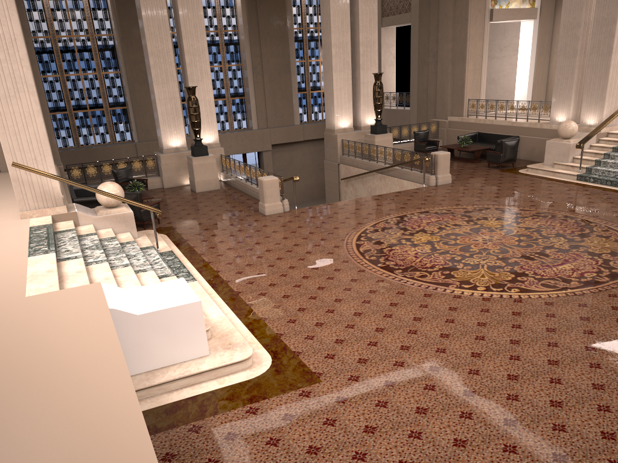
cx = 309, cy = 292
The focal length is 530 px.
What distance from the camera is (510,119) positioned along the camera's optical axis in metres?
17.7

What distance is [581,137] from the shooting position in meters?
14.5

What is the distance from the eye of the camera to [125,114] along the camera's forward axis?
2177cm

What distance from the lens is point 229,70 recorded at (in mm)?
22961

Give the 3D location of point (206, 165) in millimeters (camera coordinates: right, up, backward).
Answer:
(-2872, 3569, -14930)

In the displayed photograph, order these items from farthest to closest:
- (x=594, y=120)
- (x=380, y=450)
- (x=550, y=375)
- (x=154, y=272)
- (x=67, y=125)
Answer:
(x=67, y=125), (x=594, y=120), (x=154, y=272), (x=550, y=375), (x=380, y=450)

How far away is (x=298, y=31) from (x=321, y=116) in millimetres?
3822

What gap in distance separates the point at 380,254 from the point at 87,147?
16371 millimetres

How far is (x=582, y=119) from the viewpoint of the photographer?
1479 cm

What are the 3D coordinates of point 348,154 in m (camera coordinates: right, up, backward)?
(1.32, 4.59, -17.69)

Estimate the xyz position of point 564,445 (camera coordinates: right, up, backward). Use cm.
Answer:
(214, -128, -444)

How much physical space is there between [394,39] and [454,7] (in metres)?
4.88

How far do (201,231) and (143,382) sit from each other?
618cm

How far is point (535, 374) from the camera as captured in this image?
546cm

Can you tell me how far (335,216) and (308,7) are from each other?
633 inches

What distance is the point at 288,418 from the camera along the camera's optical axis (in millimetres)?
5020

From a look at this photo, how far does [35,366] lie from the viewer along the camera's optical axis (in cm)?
425

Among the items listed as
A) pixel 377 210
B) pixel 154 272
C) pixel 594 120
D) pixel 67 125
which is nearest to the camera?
pixel 154 272

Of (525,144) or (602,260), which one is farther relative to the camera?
(525,144)

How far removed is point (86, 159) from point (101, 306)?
698 inches

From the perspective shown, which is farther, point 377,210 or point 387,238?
point 377,210

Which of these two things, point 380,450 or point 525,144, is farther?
point 525,144

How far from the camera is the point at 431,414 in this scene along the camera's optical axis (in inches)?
195
